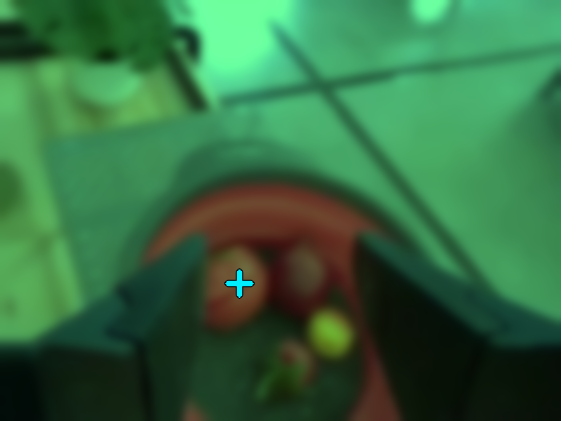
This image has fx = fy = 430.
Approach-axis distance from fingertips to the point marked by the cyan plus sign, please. 134 mm
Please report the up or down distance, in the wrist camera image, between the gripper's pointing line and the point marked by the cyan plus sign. down 97 mm
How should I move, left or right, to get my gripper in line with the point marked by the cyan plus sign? left
